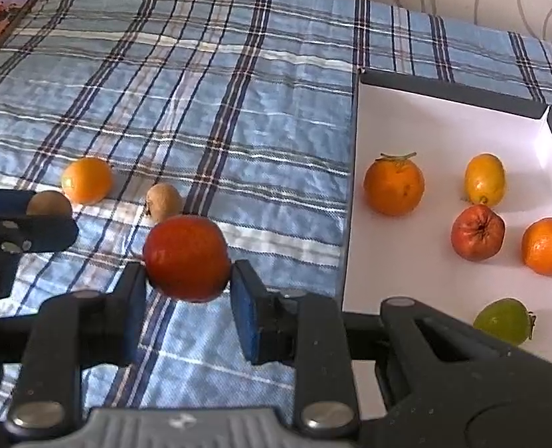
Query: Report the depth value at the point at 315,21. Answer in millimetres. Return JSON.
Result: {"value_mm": 477}
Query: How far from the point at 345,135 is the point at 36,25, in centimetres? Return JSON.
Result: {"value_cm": 36.5}
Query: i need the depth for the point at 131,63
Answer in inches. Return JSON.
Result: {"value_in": 16.6}
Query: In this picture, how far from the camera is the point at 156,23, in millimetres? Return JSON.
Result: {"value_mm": 466}
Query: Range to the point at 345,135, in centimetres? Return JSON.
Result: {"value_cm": 37.2}
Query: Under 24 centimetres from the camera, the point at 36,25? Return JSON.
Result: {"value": false}
